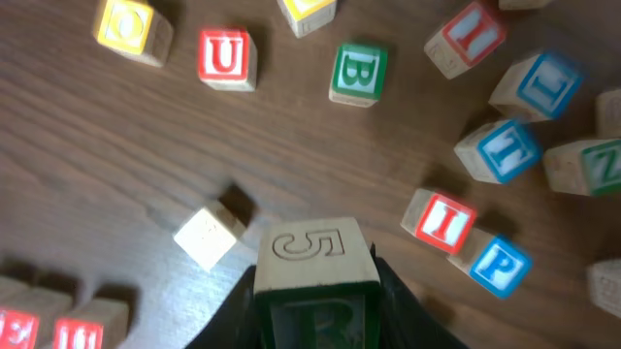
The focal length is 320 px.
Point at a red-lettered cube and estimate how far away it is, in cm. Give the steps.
Position in the image: (439, 219)
Edge pixels: (409, 205), (467, 234)
Apparent span = √((467 − 409)² + (234 − 205)²) = 65 px
Physical span ≈ 4.0 cm
Depth = focal length × physical span ÷ apparent span = 320 × 4.0 ÷ 65 = 19.7 cm
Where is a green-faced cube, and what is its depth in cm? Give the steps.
Position in the image: (359, 74)
Edge pixels: (334, 70), (383, 79)
Apparent span = √((383 − 334)² + (79 − 70)²) = 50 px
Physical span ≈ 3.0 cm
Depth = focal length × physical span ÷ apparent span = 320 × 3.0 ÷ 50 = 19.2 cm
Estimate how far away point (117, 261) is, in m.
0.229
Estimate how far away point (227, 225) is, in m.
0.200
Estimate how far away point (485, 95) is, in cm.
21.9
